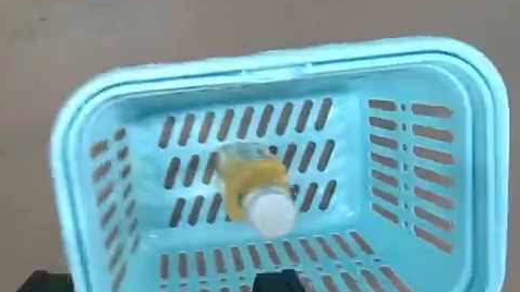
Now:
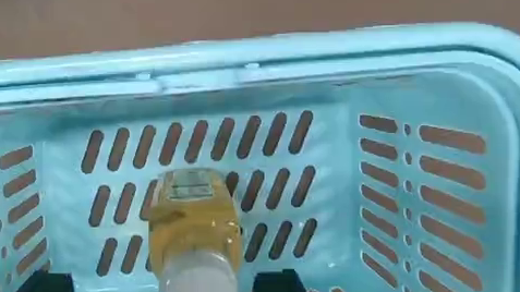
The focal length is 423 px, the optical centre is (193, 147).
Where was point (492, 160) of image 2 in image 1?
[457, 124]
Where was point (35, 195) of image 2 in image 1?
[129, 165]
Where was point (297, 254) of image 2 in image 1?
[321, 207]
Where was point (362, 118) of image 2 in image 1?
[370, 101]
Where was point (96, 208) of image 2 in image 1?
[170, 175]
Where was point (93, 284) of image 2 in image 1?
[166, 235]
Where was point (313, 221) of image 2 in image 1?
[333, 182]
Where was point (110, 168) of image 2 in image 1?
[180, 144]
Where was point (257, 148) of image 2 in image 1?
[291, 127]
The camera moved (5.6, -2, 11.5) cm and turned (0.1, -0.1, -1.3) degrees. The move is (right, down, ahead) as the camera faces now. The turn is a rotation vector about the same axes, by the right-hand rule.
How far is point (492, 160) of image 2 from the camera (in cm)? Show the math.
Same point in image 1: (457, 124)
Lens distortion: small
Without the rotation = (457, 124) rotated by (-0.1, 0.1, 1.3) degrees = (458, 131)
Parallax in x = 458 - 492 = -34 px
Pixels from centre = 458 - 193 = 265 px
Depth = (focal length × move right - pixels from centre × move ahead) / parallax = (423 × 5.6 - 265 × 11.5) / (-34) = (2368.8 - 3047.5) / (-34) = -678.7 / (-34) = 20.0 cm
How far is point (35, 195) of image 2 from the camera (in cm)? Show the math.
Same point in image 1: (129, 165)
Lens distortion: small
Without the rotation = (129, 165) rotated by (-0.1, 0.1, 1.3) degrees = (129, 164)
Parallax in x = 129 - 35 = 94 px
Pixels from centre = 129 - 193 = -64 px
Depth = (focal length × move right - pixels from centre × move ahead) / parallax = (423 × 5.6 - (-64) × 11.5) / 94 = (2368.8 - (-736)) / 94 = 3104.8 / 94 = 33.0 cm
